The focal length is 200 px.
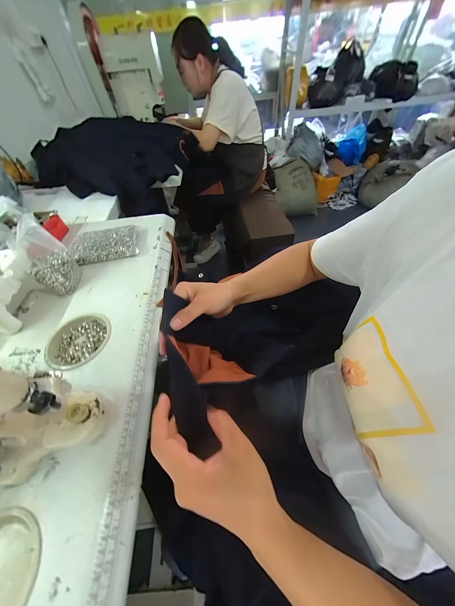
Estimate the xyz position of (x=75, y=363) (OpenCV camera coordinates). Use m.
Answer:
(-0.279, 0.111, 0.374)

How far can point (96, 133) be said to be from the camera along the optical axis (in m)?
0.818

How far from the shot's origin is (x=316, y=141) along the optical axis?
1.761 meters

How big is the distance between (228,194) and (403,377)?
124.6 centimetres

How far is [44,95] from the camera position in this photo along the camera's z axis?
1.350 meters

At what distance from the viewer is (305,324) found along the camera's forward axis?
1.432 feet

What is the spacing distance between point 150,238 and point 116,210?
31.2 cm

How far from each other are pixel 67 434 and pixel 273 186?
1.894 metres

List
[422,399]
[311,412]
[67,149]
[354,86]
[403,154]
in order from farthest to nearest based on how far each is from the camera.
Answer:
1. [403,154]
2. [354,86]
3. [67,149]
4. [311,412]
5. [422,399]

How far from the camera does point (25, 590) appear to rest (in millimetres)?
222

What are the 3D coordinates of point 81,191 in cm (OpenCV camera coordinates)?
(-56.6, -43.3, 79.5)

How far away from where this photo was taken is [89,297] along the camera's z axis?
18.57 inches

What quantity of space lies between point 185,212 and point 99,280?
1194 millimetres

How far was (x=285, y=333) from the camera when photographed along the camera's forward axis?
17.27 inches

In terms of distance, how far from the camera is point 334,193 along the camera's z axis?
6.138 feet

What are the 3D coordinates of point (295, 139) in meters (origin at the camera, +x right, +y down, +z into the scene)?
(0.567, -1.368, 1.714)

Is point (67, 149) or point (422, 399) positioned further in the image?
point (67, 149)

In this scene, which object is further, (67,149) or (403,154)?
(403,154)

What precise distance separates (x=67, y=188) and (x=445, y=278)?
111.9 cm

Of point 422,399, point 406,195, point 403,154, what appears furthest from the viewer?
point 403,154

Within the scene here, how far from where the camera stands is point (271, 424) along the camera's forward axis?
0.416m

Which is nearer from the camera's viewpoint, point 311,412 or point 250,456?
point 250,456

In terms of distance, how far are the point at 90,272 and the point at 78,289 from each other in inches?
2.30
